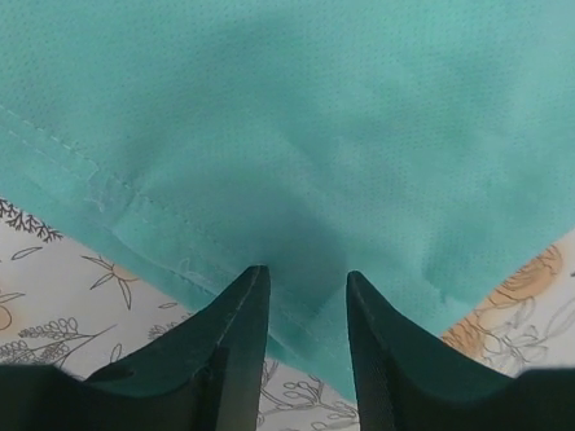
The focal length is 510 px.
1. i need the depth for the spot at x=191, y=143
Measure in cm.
About 13.3 cm
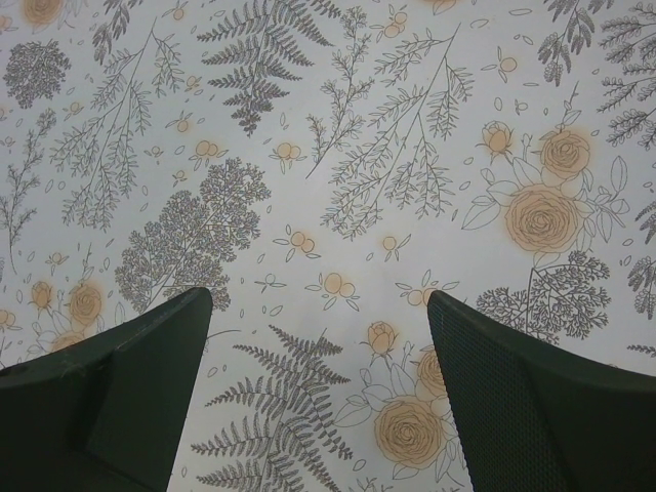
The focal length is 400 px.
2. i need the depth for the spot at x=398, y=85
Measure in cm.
About 25.8 cm
